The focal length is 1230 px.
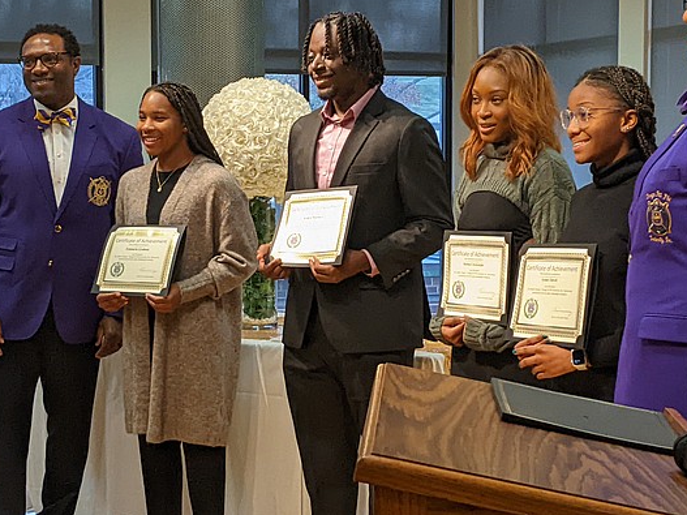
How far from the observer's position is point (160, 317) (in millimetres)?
3508

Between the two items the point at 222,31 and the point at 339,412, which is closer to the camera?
the point at 339,412

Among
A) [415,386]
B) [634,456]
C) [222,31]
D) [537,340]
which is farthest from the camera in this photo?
[222,31]

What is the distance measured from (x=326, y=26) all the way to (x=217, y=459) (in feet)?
4.24

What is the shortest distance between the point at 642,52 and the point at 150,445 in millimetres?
4417

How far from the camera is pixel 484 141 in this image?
2.97 meters

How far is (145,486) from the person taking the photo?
12.0 ft

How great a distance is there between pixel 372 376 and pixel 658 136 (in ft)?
15.5

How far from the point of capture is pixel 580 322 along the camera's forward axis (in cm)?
256

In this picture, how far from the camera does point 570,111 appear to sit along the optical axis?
2698 mm

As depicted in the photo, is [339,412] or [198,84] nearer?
[339,412]

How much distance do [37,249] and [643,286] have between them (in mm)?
2131

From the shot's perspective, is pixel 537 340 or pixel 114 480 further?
pixel 114 480

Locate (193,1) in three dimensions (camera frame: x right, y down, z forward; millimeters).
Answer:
(-754, -1286, 6213)

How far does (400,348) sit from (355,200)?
395 millimetres

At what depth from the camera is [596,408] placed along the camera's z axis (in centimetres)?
151

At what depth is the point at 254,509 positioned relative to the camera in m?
3.75

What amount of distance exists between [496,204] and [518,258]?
149 mm

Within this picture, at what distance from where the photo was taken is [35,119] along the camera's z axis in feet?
12.3

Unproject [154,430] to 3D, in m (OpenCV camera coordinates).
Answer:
(-0.53, 0.48, 3.50)

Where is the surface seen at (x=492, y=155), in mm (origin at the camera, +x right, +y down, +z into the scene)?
(358, -245, 2960)

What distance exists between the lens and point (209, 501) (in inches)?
141

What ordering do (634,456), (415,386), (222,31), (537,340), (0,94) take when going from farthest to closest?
1. (0,94)
2. (222,31)
3. (537,340)
4. (415,386)
5. (634,456)
